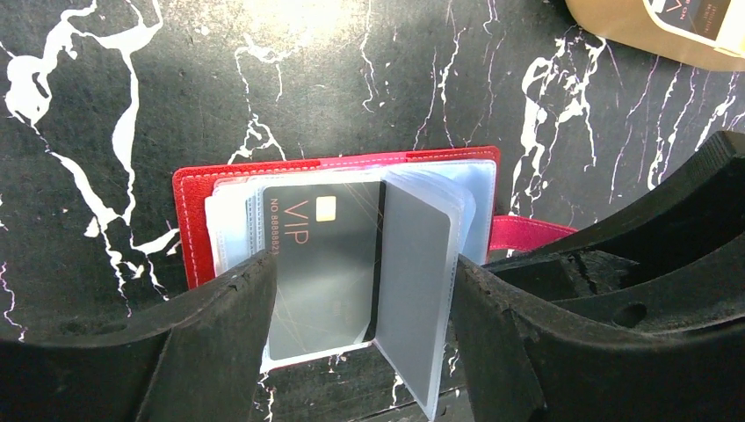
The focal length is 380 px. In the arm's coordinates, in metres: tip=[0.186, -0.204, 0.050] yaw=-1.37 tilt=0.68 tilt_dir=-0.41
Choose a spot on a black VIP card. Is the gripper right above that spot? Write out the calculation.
Black VIP card: at (321, 217)
Going straight down, the gripper lands at: (337, 238)
Error right in the image ≈ -0.007 m
Error up in the image ≈ 0.011 m
Image right, in the arm's axes = (cos(yaw), sin(yaw)) = (cos(-1.37), sin(-1.37)) = (0.199, -0.980)
Image up, in the arm's axes = (-sin(yaw), cos(yaw)) = (0.980, 0.199)
Move = error right × image right + error up × image up = -0.007 × (0.199, -0.980) + 0.011 × (0.980, 0.199) = (0.009, 0.009) m
New position = tip + move = (0.186, -0.204) + (0.009, 0.009) = (0.195, -0.195) m
Length of the move = √(0.009² + 0.009²) = 0.013 m
Lined up (within 0.02 m)? 0.013 < 0.02, so yes
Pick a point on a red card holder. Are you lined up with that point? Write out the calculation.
Red card holder: at (195, 179)
Going straight down, the gripper lands at: (337, 238)
Error right in the image ≈ -0.054 m
Error up in the image ≈ 0.029 m
Image right, in the arm's axes = (cos(yaw), sin(yaw)) = (cos(-1.37), sin(-1.37)) = (0.199, -0.980)
Image up, in the arm's axes = (-sin(yaw), cos(yaw)) = (0.980, 0.199)
Move = error right × image right + error up × image up = -0.054 × (0.199, -0.980) + 0.029 × (0.980, 0.199) = (0.018, 0.059) m
New position = tip + move = (0.186, -0.204) + (0.018, 0.059) = (0.204, -0.145) m
Length of the move = √(0.018² + 0.059²) = 0.062 m
Lined up (within 0.02 m)? 0.062 ≥ 0.02, so no
